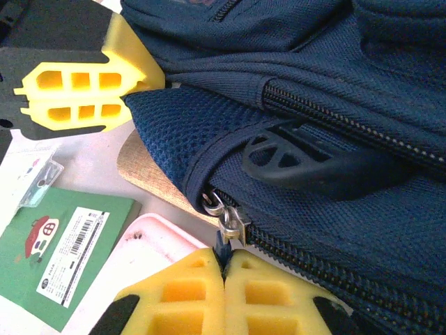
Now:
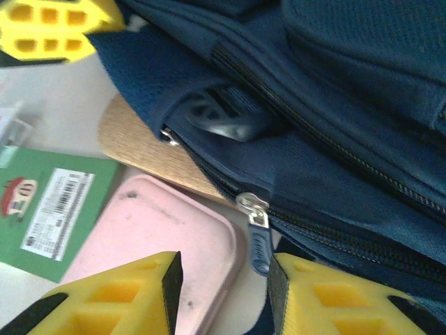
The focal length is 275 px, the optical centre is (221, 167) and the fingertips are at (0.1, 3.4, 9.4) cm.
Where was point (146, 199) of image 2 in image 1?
[151, 241]
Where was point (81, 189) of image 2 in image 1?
[96, 229]
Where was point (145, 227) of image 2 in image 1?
[146, 273]
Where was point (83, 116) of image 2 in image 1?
[108, 154]
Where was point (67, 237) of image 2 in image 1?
[76, 281]
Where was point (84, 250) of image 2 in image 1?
[88, 297]
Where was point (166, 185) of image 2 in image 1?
[173, 225]
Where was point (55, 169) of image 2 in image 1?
[77, 208]
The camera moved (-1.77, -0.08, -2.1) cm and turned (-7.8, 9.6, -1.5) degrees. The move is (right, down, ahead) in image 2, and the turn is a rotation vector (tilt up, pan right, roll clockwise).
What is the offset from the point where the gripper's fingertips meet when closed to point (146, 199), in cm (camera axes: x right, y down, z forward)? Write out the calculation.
Match in image 1: (151, 241)
Lens distortion: small
With the camera's turn undone = (151, 241) rotated by (7.8, -9.6, 1.5) degrees = (100, 203)
Disparity in x = 100 - 146 = -46 px
Pixels from centre = 100 - 221 = -121 px
Depth = (focal length × move right - pixels from centre × move ahead) / disparity = (275 × (-1.77) - (-121) × (-2.1)) / (-46) = (-486.75 - 254.1) / (-46) = -740.85 / (-46) = 16.1 cm
Right of the camera = (x - centre x) × depth / focal length = (146 - 221) × 16.1 / 275 = -4.4 cm
Down from the camera = (y - centre y) × depth / focal length = (199 - 167) × 16.1 / 275 = 1.9 cm
From the fingertips = (right, down, depth) - fingertips = (-4.4, 1.9, 16.1) - (0.1, 3.4, 9.4) = (-4.5, -1.5, 6.7) cm
Between the fingers? no
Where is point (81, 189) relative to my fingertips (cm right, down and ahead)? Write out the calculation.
Match in image 1: (96, 229)
Lens distortion: small
With the camera's turn undone = (96, 229) rotated by (7.8, -9.6, 1.5) degrees = (37, 190)
Disparity in x = 37 - 81 = -44 px
Pixels from centre = 37 - 221 = -184 px
Depth = (focal length × move right - pixels from centre × move ahead) / disparity = (275 × (-1.77) - (-184) × (-2.1)) / (-44) = (-486.75 - 386.4) / (-44) = -873.15 / (-44) = 19.8 cm
Right of the camera = (x - centre x) × depth / focal length = (81 - 221) × 19.8 / 275 = -10.1 cm
Down from the camera = (y - centre y) × depth / focal length = (189 - 167) × 19.8 / 275 = 1.6 cm
From the fingertips = (right, down, depth) - fingertips = (-10.1, 1.6, 19.8) - (0.1, 3.4, 9.4) = (-10.2, -1.8, 10.4) cm
Between the fingers? no
